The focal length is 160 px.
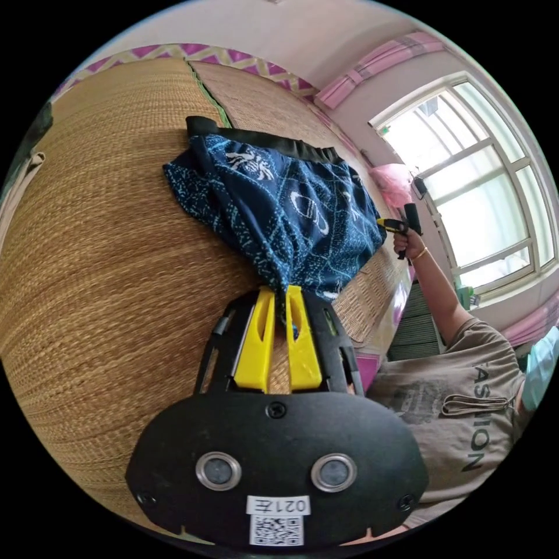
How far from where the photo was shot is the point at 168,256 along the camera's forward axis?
142 millimetres

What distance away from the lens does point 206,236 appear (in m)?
0.172

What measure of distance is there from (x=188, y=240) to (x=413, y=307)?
211.9 centimetres

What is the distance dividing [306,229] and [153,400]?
0.266 metres

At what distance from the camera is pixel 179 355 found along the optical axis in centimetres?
12.5

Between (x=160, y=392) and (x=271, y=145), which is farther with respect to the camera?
(x=271, y=145)

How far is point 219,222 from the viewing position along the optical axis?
0.167m

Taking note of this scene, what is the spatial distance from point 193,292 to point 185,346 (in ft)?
0.172

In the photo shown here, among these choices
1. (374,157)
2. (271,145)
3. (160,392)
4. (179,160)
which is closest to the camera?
(160,392)

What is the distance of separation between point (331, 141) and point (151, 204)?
3.527 ft

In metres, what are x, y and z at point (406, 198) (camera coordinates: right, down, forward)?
(0.968, -0.668, 0.942)

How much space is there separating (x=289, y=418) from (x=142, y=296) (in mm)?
154

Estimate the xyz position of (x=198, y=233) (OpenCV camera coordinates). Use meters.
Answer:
(-0.093, -0.058, 0.167)

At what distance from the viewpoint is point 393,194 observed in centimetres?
93.6

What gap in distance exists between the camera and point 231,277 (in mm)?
179

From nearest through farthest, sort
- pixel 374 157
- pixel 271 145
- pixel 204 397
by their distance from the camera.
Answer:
pixel 204 397
pixel 271 145
pixel 374 157

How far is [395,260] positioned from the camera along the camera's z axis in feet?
2.048

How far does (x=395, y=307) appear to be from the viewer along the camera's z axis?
49.6 cm

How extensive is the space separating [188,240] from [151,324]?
95mm

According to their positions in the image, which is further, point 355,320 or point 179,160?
point 355,320

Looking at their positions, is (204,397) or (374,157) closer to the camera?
(204,397)

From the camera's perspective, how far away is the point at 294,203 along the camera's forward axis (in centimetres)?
21.8

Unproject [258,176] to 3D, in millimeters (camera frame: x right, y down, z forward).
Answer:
(-30, -141, 185)
